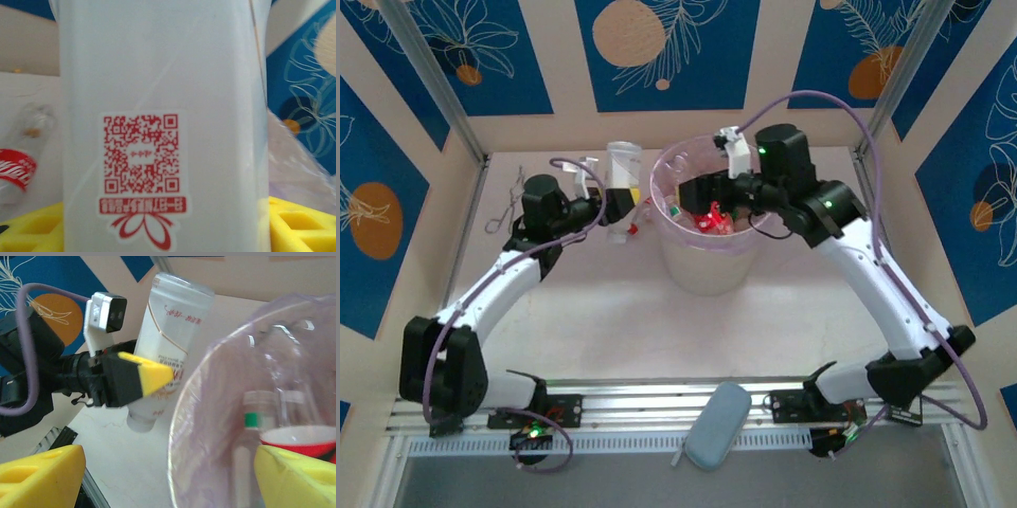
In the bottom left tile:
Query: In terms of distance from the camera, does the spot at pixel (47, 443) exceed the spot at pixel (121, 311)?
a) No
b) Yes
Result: b) Yes
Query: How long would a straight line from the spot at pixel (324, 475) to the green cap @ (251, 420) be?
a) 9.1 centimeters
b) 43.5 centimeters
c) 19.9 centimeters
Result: c) 19.9 centimeters
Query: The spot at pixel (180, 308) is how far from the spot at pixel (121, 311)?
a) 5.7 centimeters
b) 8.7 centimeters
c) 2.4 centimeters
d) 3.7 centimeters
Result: b) 8.7 centimeters
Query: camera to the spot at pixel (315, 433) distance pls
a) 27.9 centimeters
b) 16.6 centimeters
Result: b) 16.6 centimeters
